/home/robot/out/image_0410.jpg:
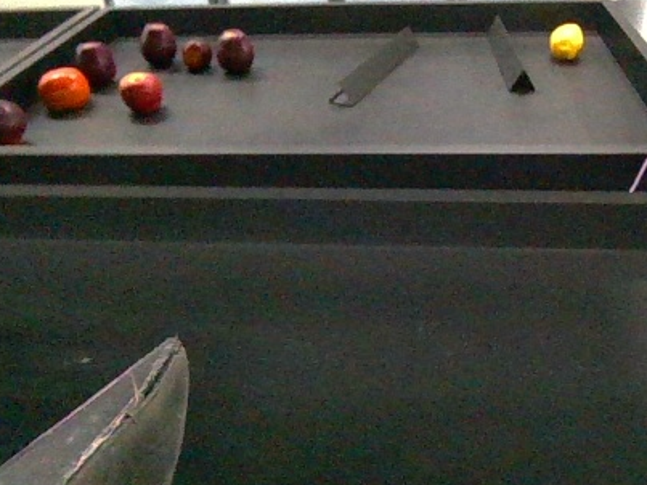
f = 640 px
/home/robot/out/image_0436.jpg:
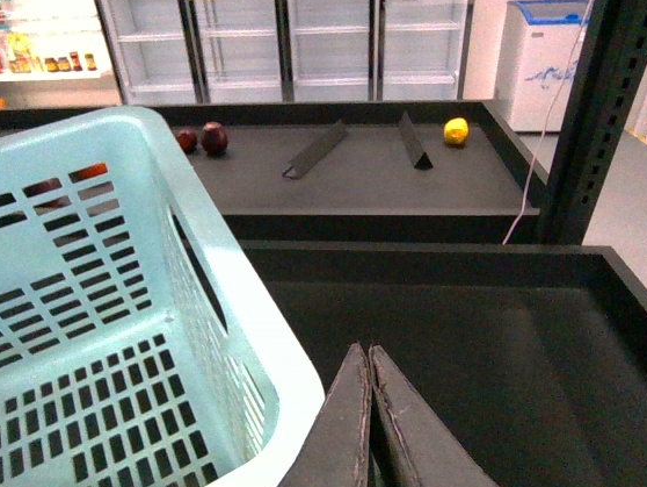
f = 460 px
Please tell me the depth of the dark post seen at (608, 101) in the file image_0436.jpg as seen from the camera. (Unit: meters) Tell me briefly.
The depth is 0.65 m.
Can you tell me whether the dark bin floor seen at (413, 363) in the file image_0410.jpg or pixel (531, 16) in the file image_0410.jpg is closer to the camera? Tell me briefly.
The dark bin floor seen at (413, 363) in the file image_0410.jpg is closest.
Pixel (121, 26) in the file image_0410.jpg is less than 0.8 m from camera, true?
no
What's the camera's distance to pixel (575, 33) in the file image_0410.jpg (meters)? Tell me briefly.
About 1.28 m.
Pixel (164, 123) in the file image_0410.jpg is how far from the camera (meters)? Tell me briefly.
About 1.19 m.
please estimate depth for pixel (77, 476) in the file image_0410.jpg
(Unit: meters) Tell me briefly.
It's 0.07 m away.
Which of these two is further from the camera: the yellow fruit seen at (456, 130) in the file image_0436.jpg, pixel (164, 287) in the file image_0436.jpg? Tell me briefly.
The yellow fruit seen at (456, 130) in the file image_0436.jpg, I'd say.
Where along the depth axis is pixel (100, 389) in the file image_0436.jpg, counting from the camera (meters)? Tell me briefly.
It's roughly 0.39 m from the lens.
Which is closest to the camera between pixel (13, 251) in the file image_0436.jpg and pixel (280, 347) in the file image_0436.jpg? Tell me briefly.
Pixel (280, 347) in the file image_0436.jpg, by the look of it.
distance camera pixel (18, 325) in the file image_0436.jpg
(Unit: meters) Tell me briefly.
About 0.37 m from the camera.
